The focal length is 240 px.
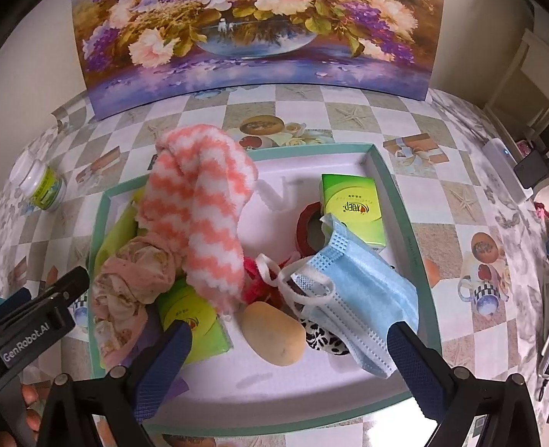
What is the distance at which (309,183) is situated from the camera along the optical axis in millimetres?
229

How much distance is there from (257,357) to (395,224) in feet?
0.548

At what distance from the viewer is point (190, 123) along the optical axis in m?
0.284

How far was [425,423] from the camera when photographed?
0.122 metres

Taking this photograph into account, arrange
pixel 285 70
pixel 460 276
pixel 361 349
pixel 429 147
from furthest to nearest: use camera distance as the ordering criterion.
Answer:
pixel 285 70 > pixel 429 147 > pixel 460 276 > pixel 361 349

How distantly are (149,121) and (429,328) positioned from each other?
16.68 inches

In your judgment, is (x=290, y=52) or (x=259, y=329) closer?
(x=259, y=329)

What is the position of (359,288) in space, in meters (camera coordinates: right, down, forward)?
(0.049, 0.037, 0.126)

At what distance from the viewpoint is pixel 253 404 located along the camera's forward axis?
14.5 centimetres

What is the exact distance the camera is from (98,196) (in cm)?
24.4

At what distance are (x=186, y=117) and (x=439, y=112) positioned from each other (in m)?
0.398

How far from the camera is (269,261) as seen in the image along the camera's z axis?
160 millimetres

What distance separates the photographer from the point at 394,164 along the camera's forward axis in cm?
24.3

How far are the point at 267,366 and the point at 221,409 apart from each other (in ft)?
0.183

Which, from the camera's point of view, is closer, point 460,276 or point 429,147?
point 460,276

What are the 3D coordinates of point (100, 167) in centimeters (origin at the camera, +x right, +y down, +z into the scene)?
(-25.2, -9.0, 26.8)

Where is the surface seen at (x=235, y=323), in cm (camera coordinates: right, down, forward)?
(-3.2, 7.9, 17.4)

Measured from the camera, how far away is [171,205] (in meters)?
0.174

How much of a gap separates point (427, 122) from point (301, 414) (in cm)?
39.7

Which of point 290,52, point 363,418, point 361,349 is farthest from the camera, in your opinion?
point 290,52

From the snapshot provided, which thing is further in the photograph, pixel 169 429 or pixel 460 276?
pixel 460 276

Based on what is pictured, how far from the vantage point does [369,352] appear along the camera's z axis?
107 mm

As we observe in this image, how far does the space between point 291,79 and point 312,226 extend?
0.826ft
